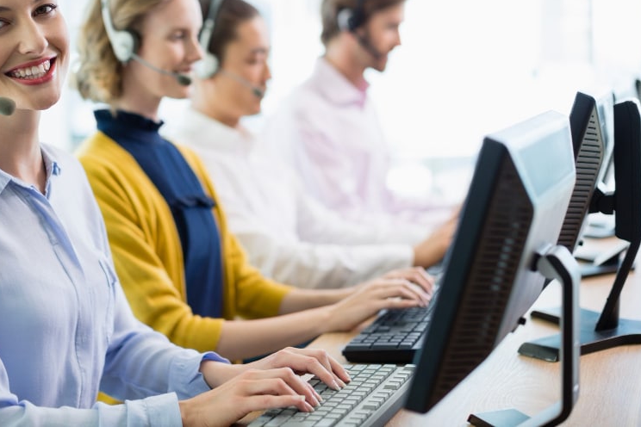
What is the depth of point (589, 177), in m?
1.16
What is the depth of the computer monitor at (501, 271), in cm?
75.2
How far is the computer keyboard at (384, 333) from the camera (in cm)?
134.0
